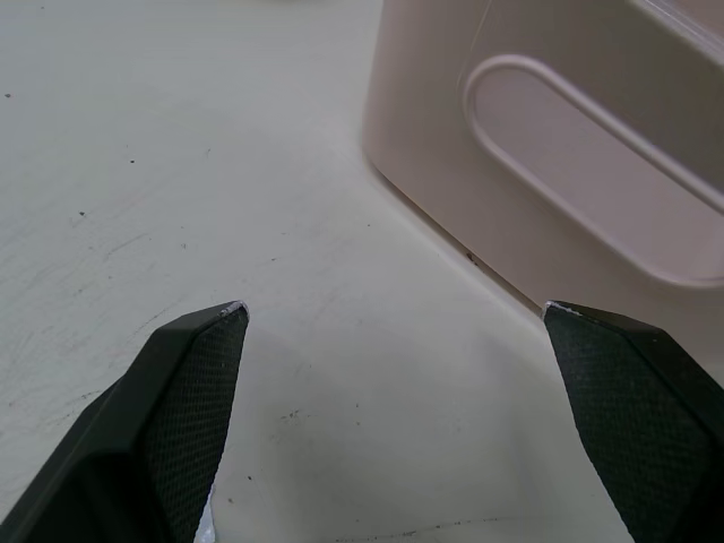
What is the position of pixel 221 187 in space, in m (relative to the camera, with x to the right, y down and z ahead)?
(-0.047, -0.027, 0.147)

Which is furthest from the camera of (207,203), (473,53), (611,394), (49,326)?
(207,203)

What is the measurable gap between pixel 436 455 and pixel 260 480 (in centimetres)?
4.8

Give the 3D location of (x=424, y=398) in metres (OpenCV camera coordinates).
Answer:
(0.018, 0.038, 0.131)

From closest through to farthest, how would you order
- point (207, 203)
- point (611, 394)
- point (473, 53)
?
point (611, 394), point (473, 53), point (207, 203)

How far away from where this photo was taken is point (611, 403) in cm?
7.5

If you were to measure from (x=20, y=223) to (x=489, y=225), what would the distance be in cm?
13.9

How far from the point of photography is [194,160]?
14.9cm

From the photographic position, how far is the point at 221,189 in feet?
0.480

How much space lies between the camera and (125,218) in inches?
5.34

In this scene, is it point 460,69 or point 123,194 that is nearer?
point 460,69

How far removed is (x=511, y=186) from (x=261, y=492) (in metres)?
0.100

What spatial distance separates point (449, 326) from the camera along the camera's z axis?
14.3 cm

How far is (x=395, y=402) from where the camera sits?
0.128 metres

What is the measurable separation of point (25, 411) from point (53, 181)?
0.228ft

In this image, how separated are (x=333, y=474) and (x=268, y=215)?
8.1 cm

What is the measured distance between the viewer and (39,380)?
0.113 metres

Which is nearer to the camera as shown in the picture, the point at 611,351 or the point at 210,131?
the point at 611,351

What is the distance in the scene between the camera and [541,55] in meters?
0.085

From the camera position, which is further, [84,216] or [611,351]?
[84,216]

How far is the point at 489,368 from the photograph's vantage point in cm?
13.9

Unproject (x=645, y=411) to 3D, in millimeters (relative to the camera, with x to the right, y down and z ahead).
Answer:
(43, 22, 66)

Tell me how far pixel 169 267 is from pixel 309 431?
0.064m
